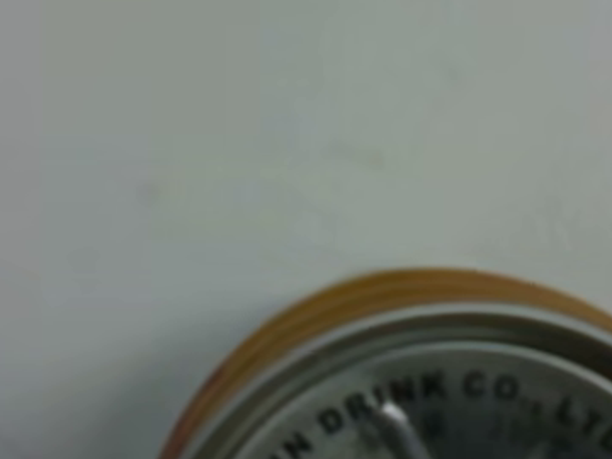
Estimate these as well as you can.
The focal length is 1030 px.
If I'm looking through this camera, how far away is the point at (x=334, y=192)?
Answer:
17.1 centimeters
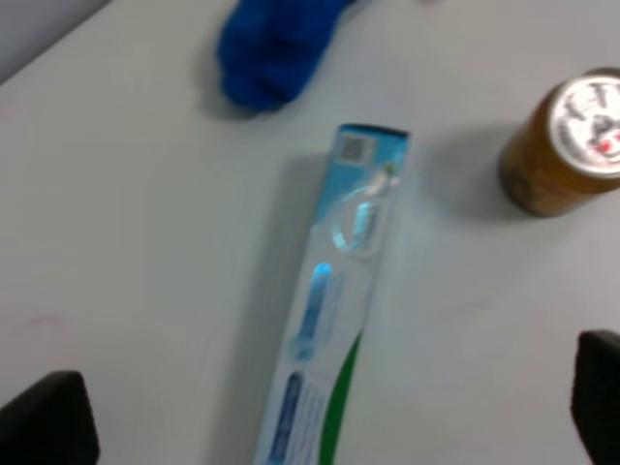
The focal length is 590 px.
If I'm looking through this camera, how far away is the point at (x=172, y=416)?
Answer:
37.4 centimeters
